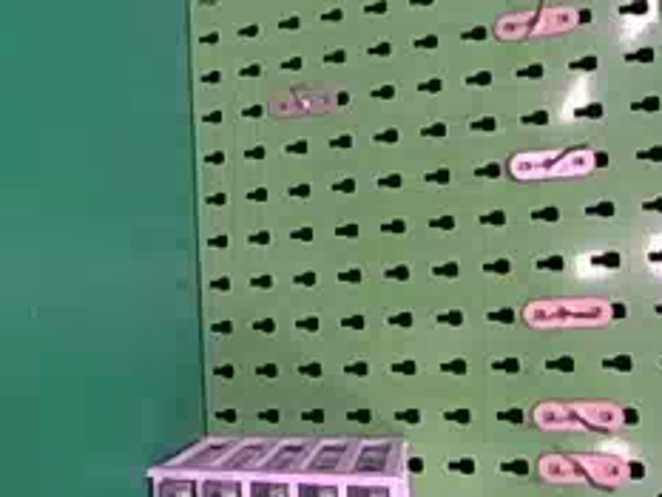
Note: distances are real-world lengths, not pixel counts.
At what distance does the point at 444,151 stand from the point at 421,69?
9.5cm

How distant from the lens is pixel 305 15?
0.71 metres

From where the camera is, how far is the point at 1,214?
0.37 metres

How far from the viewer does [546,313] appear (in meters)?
0.65

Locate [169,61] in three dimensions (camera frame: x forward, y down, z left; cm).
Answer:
(66.8, -21.1, 18.2)

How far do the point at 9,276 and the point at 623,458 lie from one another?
57.7 centimetres

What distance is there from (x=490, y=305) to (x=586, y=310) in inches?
3.48

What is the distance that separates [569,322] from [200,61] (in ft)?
1.64

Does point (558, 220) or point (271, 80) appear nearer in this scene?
point (558, 220)

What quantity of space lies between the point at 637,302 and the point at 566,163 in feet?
0.49

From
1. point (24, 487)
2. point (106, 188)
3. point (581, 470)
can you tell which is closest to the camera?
point (24, 487)

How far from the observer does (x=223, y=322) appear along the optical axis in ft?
2.31

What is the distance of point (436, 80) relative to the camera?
0.71 metres

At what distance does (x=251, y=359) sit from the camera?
0.69 metres

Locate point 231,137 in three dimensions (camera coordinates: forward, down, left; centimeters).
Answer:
(71.6, -13.1, 11.9)

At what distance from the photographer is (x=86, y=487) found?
17.55 inches

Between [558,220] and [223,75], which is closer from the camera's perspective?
[558,220]

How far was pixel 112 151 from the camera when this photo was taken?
526mm

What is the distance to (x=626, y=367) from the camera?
2.137 feet

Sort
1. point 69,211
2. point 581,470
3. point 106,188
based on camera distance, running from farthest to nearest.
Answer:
point 581,470, point 106,188, point 69,211

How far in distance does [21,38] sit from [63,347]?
0.740 ft

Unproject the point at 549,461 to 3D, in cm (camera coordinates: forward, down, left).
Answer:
(64.3, 20.9, -21.0)

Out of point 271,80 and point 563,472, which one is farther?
point 271,80
